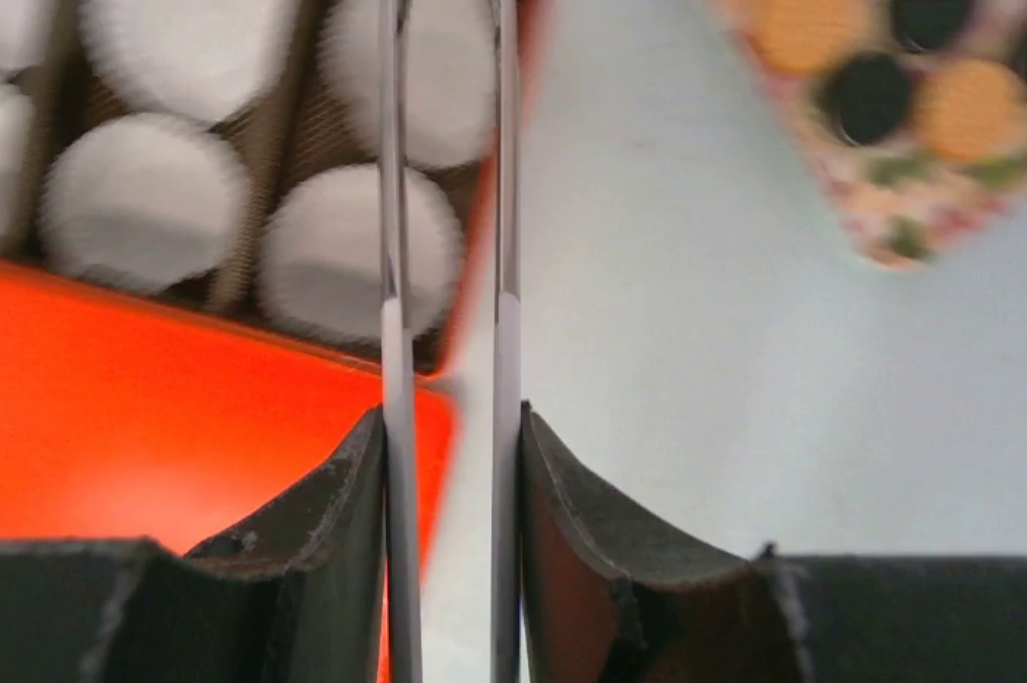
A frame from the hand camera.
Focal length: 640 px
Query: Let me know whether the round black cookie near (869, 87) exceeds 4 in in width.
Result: no
